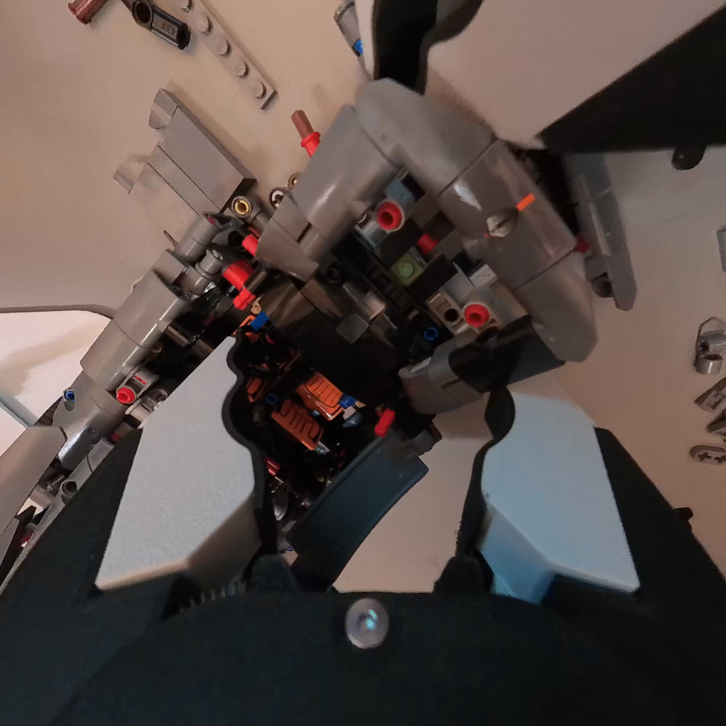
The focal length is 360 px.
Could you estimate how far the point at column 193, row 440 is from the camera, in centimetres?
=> 8.4
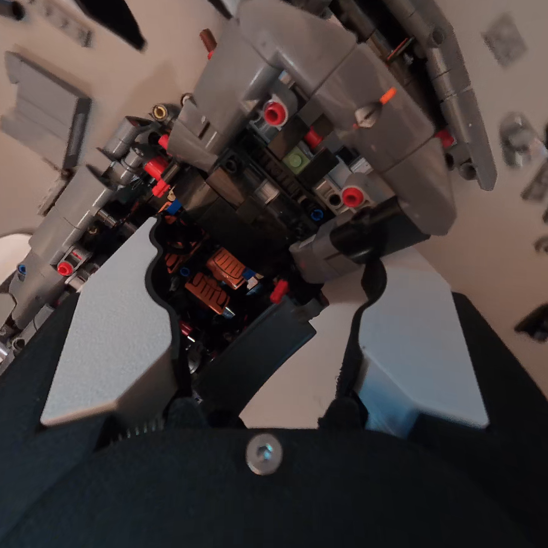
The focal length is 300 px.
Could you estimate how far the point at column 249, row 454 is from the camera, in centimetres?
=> 5.4
